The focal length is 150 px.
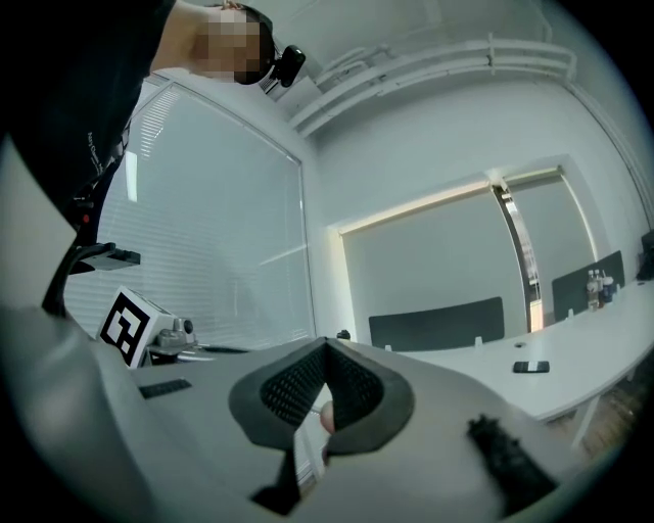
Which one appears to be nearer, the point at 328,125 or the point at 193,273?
the point at 193,273

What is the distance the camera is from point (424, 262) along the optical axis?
960mm

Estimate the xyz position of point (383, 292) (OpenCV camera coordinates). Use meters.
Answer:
(0.406, 0.238, 1.092)

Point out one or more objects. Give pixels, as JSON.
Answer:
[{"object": "black phone", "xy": [530, 367]}]

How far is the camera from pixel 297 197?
111.2 cm

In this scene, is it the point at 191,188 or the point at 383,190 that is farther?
the point at 383,190

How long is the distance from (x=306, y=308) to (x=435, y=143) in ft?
4.982

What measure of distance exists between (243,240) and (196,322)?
426 millimetres

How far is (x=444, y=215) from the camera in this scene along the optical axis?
3.001 feet

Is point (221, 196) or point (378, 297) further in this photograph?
point (378, 297)

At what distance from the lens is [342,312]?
115.3 cm

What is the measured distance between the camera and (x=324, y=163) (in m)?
1.463

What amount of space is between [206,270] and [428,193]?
136.4 cm

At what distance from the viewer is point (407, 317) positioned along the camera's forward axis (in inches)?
32.39

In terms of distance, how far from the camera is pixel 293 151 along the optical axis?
118.6 centimetres

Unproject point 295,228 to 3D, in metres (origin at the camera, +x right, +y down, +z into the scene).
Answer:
(-0.224, -0.219, 1.019)

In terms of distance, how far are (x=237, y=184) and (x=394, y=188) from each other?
3.382 ft

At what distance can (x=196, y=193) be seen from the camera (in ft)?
1.801
